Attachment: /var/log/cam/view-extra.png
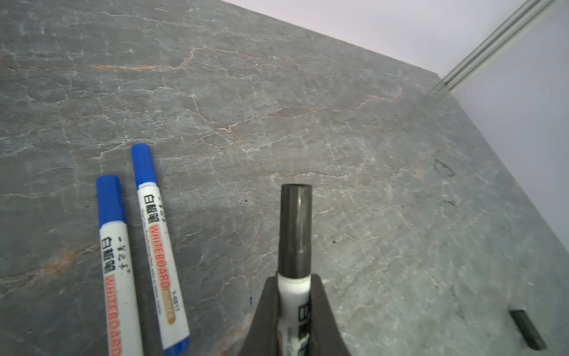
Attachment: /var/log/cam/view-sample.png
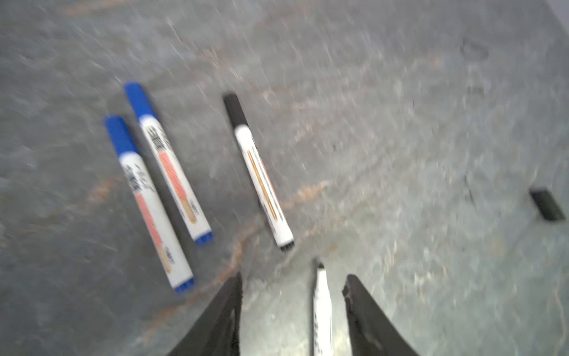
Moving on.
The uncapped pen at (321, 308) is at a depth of 15.2 centimeters.
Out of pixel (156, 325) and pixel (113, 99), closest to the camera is pixel (156, 325).
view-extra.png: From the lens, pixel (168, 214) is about 15.6 centimeters away.
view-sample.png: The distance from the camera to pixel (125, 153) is 15.3 centimeters.
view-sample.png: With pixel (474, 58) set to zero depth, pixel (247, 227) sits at -10.9 centimeters.
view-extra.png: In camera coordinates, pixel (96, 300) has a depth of 12.1 centimeters.
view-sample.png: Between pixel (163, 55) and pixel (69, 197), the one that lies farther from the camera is pixel (163, 55).
